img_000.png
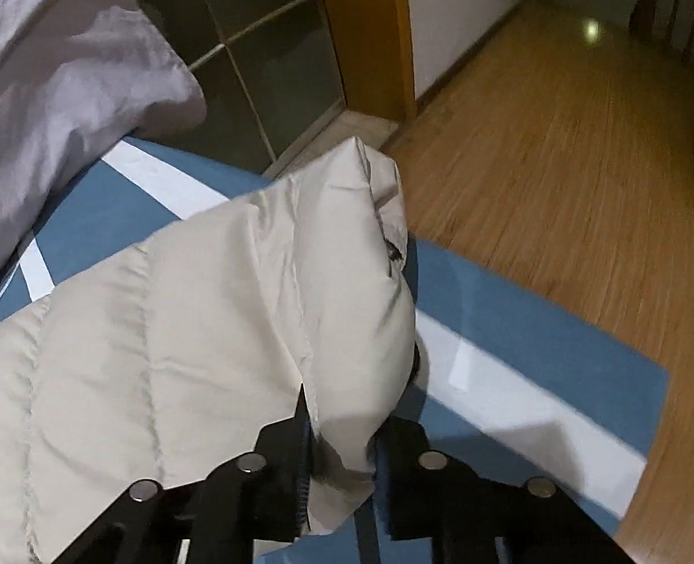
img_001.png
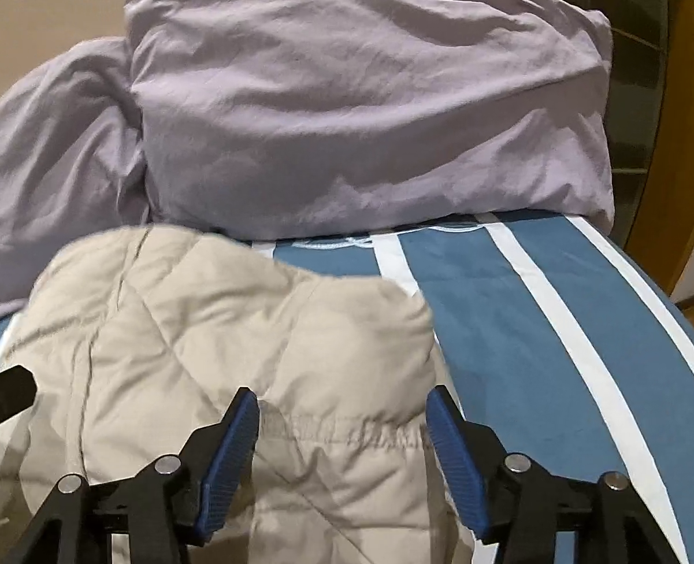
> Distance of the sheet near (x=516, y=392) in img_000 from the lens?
I'd estimate 14.9 cm.
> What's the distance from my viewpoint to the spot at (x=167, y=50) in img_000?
That's 31.8 cm.
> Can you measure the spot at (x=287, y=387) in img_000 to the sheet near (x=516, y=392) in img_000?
That's roughly 10.7 cm.
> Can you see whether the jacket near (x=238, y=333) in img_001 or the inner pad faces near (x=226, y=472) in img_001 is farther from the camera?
Looks like the jacket.
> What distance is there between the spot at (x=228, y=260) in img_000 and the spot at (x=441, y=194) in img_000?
Straight line: 99.3 cm.
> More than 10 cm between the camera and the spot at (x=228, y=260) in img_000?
yes
